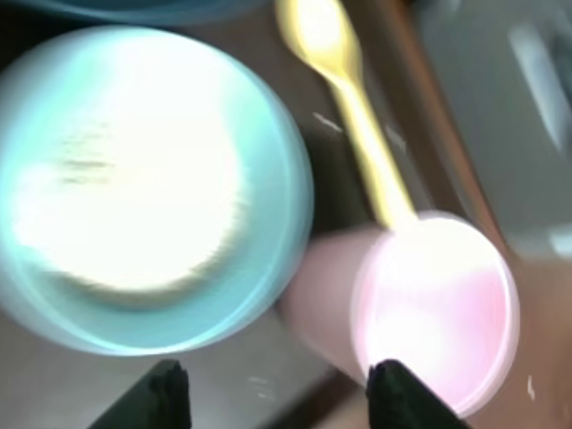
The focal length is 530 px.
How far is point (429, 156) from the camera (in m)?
0.308
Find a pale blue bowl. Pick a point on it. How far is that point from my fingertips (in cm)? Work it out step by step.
Where the fingertips would meet: pixel (269, 387), depth ≈ 9.5 cm
Pale blue bowl: pixel (56, 77), depth ≈ 19.0 cm
Forward = object depth − fingertip depth = 19.0 − 9.5 = 9.5 cm
Right of the fingertips ≈ -7.8 cm
Down from the fingertips ≈ -7.8 cm
Total distance = √(forward² + right² + down²) = √(9.5² + (-7.8)² + (-7.8)²) = 14.6 cm
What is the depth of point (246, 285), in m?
0.220
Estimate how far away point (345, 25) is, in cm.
28.1
